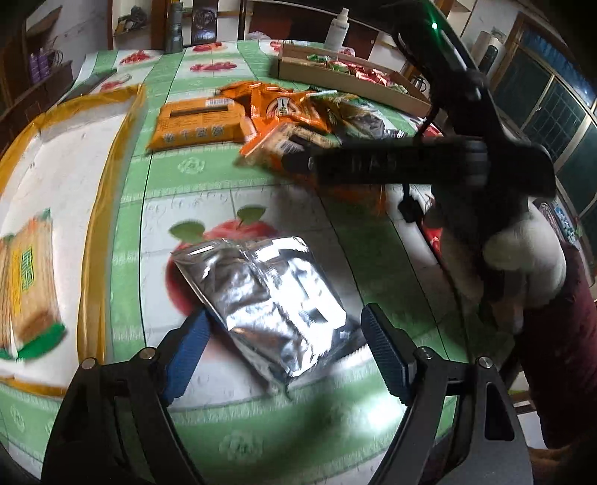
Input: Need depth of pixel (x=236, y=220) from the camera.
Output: Approximately 15.4 cm
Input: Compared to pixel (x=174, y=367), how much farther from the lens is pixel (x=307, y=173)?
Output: Approximately 9.0 cm
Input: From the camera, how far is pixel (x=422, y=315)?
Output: Approximately 14.6 cm
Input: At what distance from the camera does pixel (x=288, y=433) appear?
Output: Approximately 9.3 cm
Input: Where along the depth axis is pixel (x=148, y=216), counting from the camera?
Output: Approximately 14.1 cm
